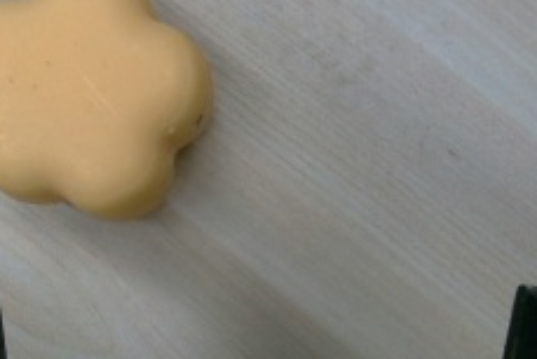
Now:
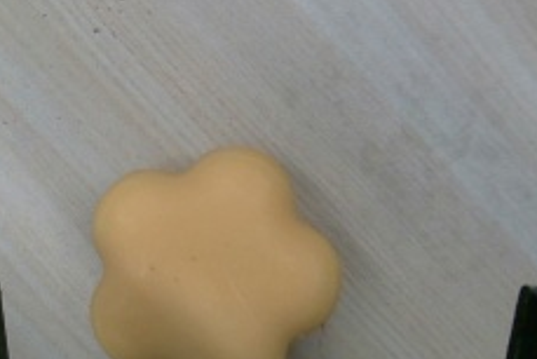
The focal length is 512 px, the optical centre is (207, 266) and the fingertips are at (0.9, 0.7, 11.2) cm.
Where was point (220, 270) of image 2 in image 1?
[74, 69]
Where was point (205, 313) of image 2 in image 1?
[66, 114]
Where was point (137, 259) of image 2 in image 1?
out of view
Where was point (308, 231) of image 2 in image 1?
[156, 23]
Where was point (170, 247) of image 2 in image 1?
[24, 57]
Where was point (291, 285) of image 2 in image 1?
[145, 72]
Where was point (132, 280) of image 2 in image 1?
out of view
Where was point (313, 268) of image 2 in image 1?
[163, 51]
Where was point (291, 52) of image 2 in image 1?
out of view
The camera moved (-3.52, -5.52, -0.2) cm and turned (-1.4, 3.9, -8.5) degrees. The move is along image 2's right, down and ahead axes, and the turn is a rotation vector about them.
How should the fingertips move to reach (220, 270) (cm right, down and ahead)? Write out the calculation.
Same point in image 1: (74, 69)
Lens distortion: small
Without the rotation = (74, 69) rotated by (1.4, -3.9, 8.5) degrees = (67, 30)
Shift in y = 30 - 270 = -240 px
Pixels from centre = 30 - 266 = -236 px
Depth = (focal length * move down - pixels from centre * move ahead) / shift = (512 * (-5.52) - (-236) * (-0.2)) / (-240) = (-2826.24 - 47.2) / (-240) = -2873.44 / (-240) = 12.0 cm
Right of the camera = (x - centre x) * depth / focal length = (220 - 207) * 12.0 / 512 = 0.3 cm
Down from the camera = (y - centre y) * depth / focal length = (270 - 266) * 12.0 / 512 = 0.1 cm
Offset = (right, down, depth) - fingertips = (0.3, 0.1, 12.0) - (0.9, 0.7, 11.2) = (-0.6, -0.6, 0.8) cm
Is that point where the fingertips would close? maybe
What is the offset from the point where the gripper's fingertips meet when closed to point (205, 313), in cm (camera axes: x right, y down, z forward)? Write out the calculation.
Same point in image 1: (66, 114)
Lens distortion: small
Without the rotation = (66, 114) rotated by (1.4, -3.9, 8.5) degrees = (52, 75)
Shift in y = 75 - 313 = -238 px
Pixels from centre = 75 - 266 = -191 px
Depth = (focal length * move down - pixels from centre * move ahead) / shift = (512 * (-5.52) - (-191) * (-0.2)) / (-238) = (-2826.24 - 38.2) / (-238) = -2864.44 / (-238) = 12.0 cm
Right of the camera = (x - centre x) * depth / focal length = (205 - 207) * 12.0 / 512 = 0.0 cm
Down from the camera = (y - centre y) * depth / focal length = (313 - 266) * 12.0 / 512 = 1.1 cm
Offset = (right, down, depth) - fingertips = (0.0, 1.1, 12.0) - (0.9, 0.7, 11.2) = (-0.9, 0.4, 0.8) cm
Is that point where the fingertips would close? maybe
